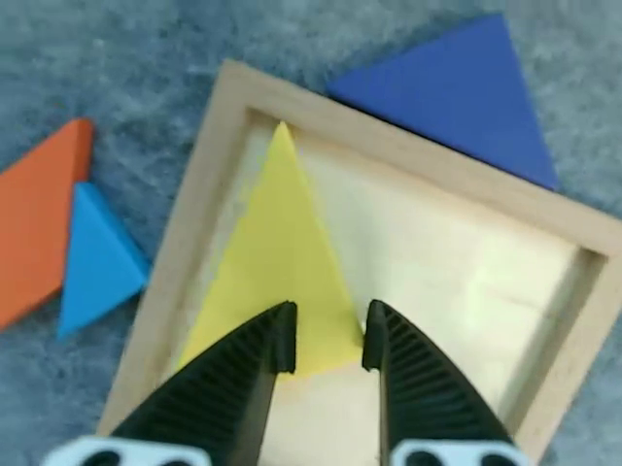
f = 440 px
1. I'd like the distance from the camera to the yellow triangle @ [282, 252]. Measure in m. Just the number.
0.123
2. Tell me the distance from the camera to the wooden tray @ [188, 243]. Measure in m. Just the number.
0.122
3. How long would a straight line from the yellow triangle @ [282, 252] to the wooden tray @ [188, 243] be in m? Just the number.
0.026
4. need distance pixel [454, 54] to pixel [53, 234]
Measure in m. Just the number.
0.119
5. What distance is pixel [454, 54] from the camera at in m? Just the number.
0.111
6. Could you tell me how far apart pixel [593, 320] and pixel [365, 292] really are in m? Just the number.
0.061
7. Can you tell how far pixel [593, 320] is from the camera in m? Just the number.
0.117
